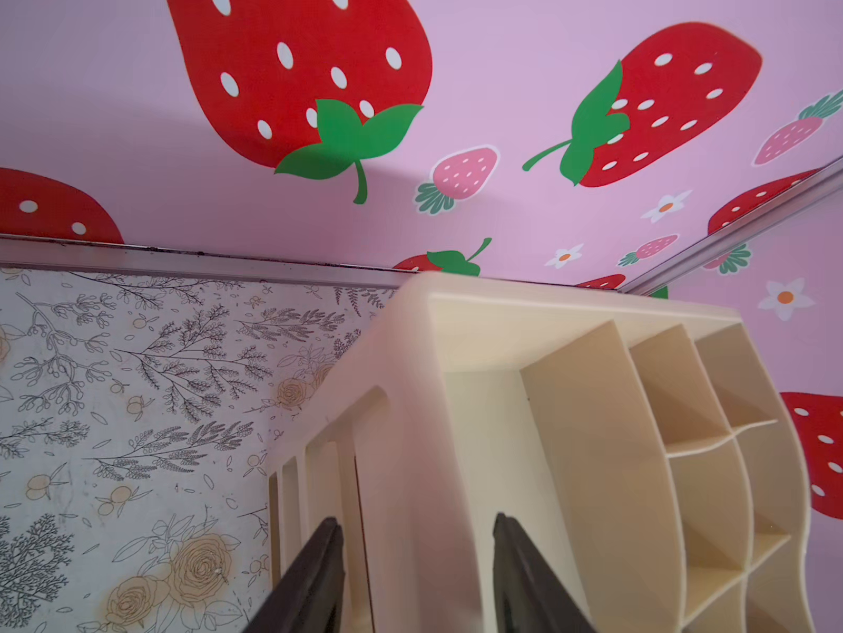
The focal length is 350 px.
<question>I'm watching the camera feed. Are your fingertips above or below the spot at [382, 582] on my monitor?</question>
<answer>above</answer>
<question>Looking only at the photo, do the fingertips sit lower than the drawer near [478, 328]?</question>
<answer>yes</answer>
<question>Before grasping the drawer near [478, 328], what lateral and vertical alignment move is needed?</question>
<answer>right: 0.018 m / up: 0.035 m</answer>
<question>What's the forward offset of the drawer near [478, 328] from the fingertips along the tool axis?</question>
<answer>~0.043 m</answer>
